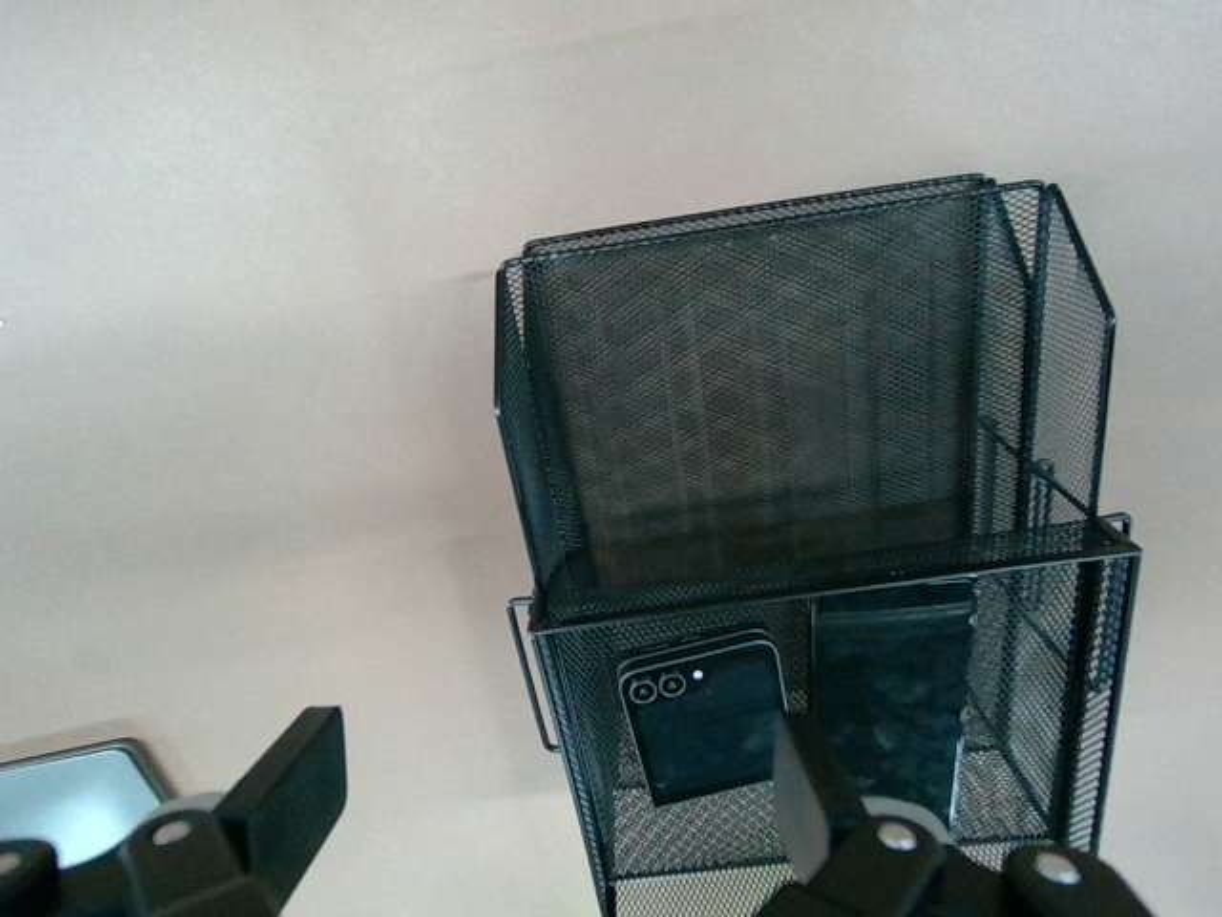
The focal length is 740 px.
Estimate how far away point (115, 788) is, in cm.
53.6
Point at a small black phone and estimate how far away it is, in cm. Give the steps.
Location: (701, 698)
Edge pixels: (632, 733), (783, 697)
Size in pixels = √((783 - 632)² + (733 - 697)²) = 155 px
Real size ≈ 7.0 cm
Distance = focal length · real size / size in pixels = 740 · 7.0 / 155 = 33.4 cm
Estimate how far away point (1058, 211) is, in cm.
30.7
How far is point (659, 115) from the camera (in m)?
0.367
